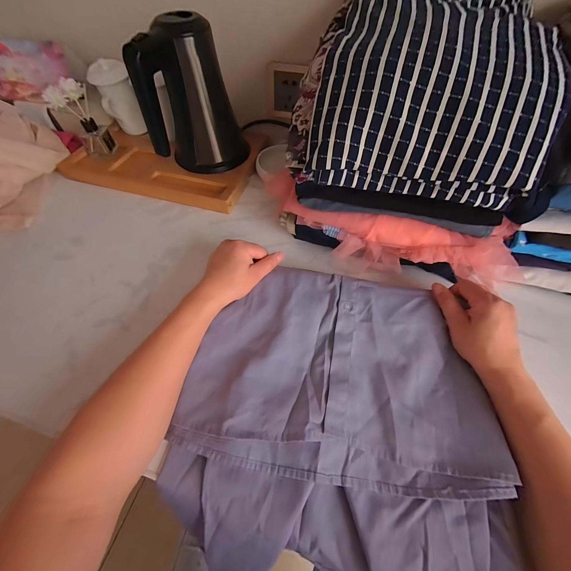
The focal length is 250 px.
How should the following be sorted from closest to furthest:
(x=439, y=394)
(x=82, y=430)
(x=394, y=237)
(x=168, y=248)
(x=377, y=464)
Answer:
(x=82, y=430) → (x=377, y=464) → (x=439, y=394) → (x=394, y=237) → (x=168, y=248)

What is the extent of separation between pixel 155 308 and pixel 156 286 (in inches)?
1.41

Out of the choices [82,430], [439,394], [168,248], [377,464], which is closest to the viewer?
[82,430]

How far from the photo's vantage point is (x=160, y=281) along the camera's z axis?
0.38m

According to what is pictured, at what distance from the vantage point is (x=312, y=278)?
1.126 ft

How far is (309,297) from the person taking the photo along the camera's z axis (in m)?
0.33

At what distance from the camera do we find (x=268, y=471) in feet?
0.81

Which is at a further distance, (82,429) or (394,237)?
(394,237)

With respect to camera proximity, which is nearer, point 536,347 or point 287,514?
point 287,514

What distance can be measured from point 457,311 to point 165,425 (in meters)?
0.35

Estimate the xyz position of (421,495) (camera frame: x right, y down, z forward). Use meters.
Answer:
(0.127, 0.196, 0.234)

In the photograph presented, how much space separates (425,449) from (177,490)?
0.825 feet

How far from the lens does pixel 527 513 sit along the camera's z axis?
0.742 feet

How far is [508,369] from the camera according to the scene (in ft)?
0.86

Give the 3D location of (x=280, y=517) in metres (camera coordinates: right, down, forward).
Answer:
(-0.004, 0.213, 0.229)

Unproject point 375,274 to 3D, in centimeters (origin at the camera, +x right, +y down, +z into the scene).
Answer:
(13.8, -1.6, 38.4)

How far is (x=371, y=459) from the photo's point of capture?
256 mm

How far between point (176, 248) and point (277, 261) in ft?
0.60

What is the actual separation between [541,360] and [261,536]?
400mm

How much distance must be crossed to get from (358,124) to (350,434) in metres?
0.30

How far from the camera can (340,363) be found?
29.7 centimetres

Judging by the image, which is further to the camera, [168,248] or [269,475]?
[168,248]

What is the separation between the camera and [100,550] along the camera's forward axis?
198 mm
